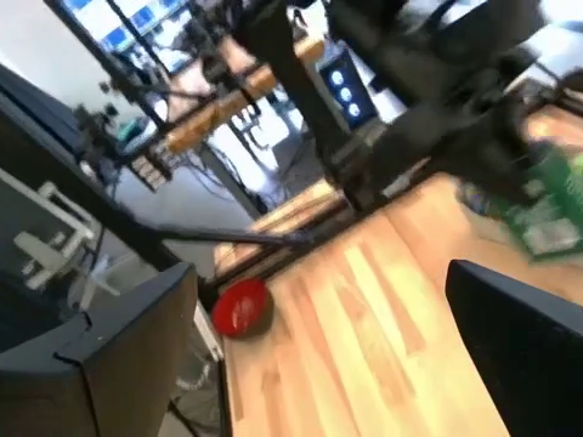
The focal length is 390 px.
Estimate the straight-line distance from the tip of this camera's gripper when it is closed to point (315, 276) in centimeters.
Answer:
61.9

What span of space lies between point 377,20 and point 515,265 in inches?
16.22

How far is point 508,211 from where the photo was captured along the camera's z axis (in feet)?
0.957

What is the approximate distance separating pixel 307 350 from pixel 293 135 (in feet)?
7.199

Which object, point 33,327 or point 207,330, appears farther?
point 33,327

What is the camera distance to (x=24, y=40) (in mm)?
3444

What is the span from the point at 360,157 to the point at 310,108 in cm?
12.1

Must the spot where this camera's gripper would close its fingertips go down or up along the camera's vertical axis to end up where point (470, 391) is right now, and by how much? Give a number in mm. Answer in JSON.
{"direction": "down", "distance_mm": 187}

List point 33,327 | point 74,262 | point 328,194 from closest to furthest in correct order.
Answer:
1. point 328,194
2. point 74,262
3. point 33,327

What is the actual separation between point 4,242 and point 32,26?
2248mm

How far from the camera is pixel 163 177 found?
1.850 m

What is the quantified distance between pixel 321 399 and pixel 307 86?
45.4cm

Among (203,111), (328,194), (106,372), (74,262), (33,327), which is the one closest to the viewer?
(106,372)

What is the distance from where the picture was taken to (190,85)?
2151 mm

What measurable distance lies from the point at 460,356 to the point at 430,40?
15.44 inches

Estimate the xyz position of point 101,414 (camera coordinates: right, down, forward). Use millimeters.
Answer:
(-31, 32, 63)

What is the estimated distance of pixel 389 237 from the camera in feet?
2.258

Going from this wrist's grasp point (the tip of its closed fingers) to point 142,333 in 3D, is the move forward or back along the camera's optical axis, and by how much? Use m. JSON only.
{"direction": "back", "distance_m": 0.033}

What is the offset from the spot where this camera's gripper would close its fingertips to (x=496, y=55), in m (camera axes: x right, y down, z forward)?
(0.121, -0.123, 0.143)

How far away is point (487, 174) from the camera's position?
0.280 m

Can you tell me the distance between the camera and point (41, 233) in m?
2.314

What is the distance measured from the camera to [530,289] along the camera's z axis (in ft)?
0.279

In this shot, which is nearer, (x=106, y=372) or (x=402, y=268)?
(x=106, y=372)

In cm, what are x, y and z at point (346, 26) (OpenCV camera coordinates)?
(4.1, -14.4, 29.4)

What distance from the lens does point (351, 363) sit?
1.869 feet

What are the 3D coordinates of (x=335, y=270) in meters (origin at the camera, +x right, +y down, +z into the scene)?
(0.079, 0.091, 0.703)

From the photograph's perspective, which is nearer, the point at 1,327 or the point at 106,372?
the point at 106,372
